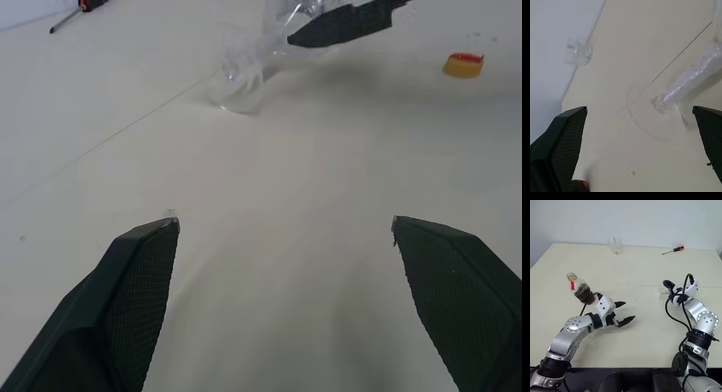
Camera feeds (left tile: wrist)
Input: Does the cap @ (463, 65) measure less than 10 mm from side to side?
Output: no
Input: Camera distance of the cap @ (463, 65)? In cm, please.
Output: I'd say 29.1 cm.
